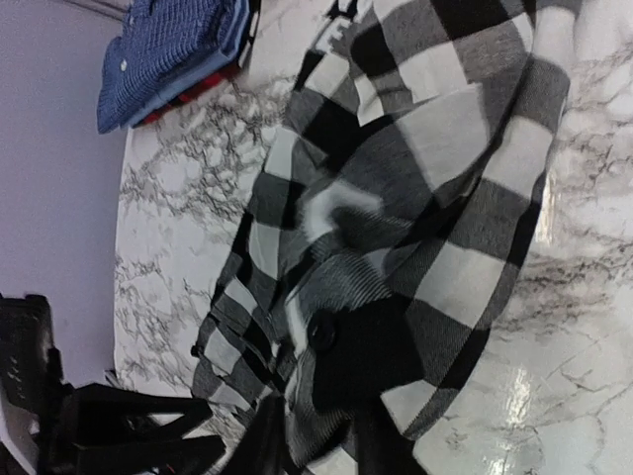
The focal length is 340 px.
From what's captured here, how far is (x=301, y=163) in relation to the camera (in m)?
0.239

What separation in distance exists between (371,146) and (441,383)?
14.1 centimetres

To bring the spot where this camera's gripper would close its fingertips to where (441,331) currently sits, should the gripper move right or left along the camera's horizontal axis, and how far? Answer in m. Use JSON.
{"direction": "right", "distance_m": 0.070}

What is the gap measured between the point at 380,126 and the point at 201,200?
239mm

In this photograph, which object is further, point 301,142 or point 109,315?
point 109,315

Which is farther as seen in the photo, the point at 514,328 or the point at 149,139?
the point at 149,139

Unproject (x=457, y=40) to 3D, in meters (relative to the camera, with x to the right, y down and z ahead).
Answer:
(0.091, -0.118, 0.170)

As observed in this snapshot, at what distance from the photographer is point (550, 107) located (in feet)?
0.478

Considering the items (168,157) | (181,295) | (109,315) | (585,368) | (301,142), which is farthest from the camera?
(109,315)

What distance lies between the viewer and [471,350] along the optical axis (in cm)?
16.2

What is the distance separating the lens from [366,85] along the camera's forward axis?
21.2cm

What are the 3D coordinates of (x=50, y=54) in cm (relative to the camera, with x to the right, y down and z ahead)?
(-48.4, -33.8, 45.1)

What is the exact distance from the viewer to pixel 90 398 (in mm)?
157

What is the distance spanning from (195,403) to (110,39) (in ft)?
2.336

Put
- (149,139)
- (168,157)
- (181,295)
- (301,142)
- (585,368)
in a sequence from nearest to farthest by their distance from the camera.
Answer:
(585,368) < (301,142) < (181,295) < (168,157) < (149,139)

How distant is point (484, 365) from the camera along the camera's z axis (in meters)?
0.179

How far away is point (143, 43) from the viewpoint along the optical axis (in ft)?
1.083

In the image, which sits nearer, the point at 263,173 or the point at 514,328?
the point at 514,328

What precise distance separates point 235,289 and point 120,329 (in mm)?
350

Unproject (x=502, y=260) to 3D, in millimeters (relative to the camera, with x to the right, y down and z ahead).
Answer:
(100, 13, 155)

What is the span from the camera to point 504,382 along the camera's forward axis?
169 mm

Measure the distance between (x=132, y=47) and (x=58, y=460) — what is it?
430 millimetres

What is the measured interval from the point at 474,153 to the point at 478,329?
0.304 ft

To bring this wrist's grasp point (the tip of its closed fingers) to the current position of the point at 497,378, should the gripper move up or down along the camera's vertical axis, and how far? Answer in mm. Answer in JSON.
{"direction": "down", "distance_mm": 35}

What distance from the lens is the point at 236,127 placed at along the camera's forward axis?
339 mm

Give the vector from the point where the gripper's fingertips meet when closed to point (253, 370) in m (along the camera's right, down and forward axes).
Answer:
(-0.049, 0.068, 0.188)

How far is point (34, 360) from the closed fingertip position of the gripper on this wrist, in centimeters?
12.2
